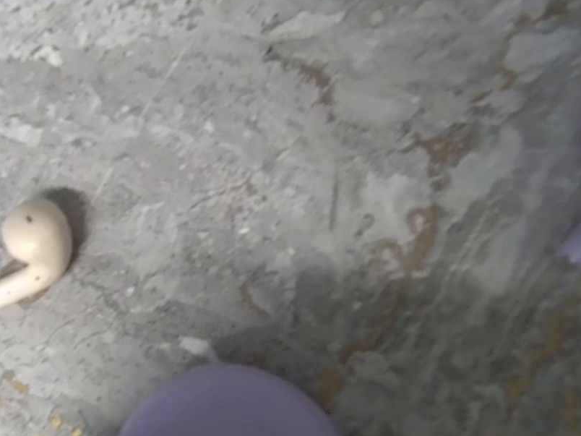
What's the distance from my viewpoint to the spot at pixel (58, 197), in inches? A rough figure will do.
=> 4
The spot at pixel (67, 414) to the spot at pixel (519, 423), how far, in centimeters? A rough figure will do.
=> 10
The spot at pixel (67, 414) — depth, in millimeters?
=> 106
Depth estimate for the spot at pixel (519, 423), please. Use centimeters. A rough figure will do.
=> 10
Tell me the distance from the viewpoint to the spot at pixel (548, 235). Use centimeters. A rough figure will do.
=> 10
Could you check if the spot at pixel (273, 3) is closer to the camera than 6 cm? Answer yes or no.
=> No.
